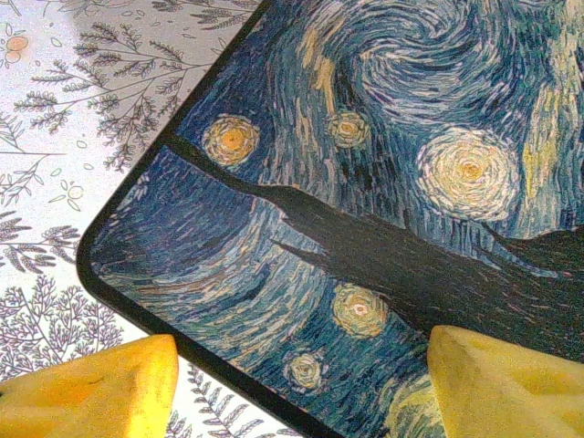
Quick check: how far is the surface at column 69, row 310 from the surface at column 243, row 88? About 14.4 centimetres apart.
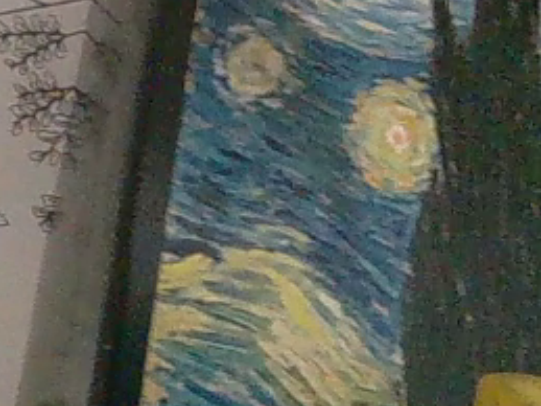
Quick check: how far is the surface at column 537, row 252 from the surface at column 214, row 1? About 5.5 centimetres apart.
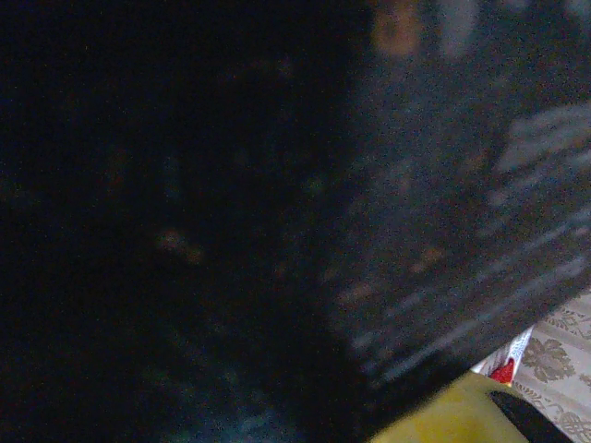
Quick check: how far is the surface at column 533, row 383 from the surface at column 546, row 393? About 2.0 centimetres apart.
